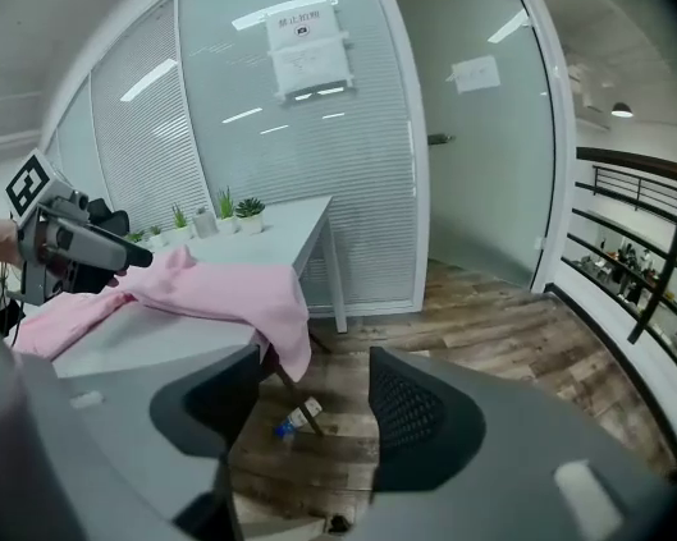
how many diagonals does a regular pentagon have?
five diagonals

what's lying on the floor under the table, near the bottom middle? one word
bottle

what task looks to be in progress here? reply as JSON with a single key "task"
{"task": "handling a pink cloth item on a table, possibly folding it"}

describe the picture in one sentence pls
A wide-angle view past two dark gripper jaws shows a pink cloth item on a white table with small potted plants, another gripper at the left, and frosted glass panels and a railing behind.

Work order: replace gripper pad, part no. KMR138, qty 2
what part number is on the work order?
The part number is KMR138.

Which is nearer to the camera, would you say: the surface at (460,232) or the wooden floor at (342,418)?
The wooden floor at (342,418).

